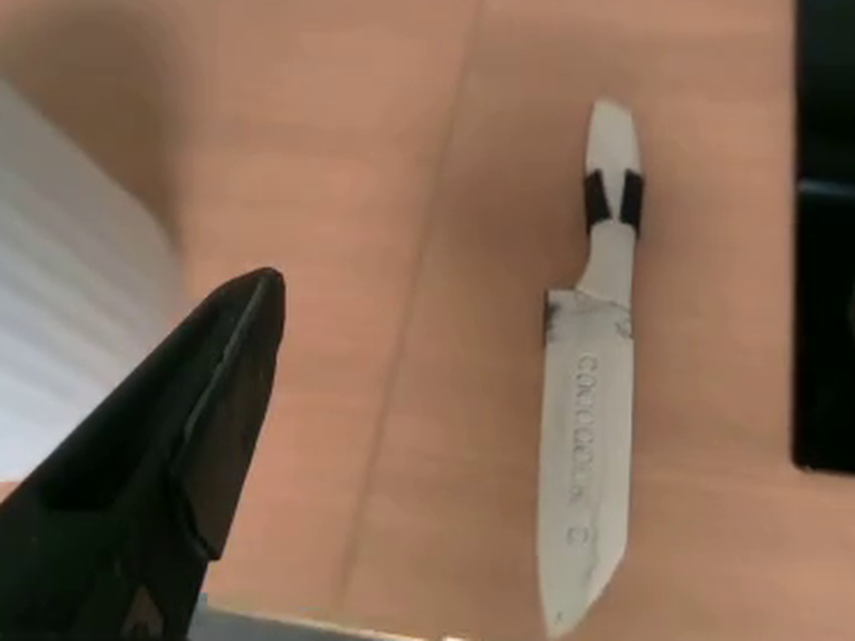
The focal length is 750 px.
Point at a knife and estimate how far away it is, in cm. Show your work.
Location: (591, 319)
Endpoints: (544, 368), (632, 372)
Apparent span = √((632 − 544)² + (372 − 368)²) = 88 px
Physical span ≈ 4.2 cm
Depth = focal length × physical span / apparent span = 750 × 4.2 / 88 = 35.8 cm
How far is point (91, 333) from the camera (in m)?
0.327
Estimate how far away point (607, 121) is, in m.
0.433
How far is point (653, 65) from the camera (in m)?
0.454
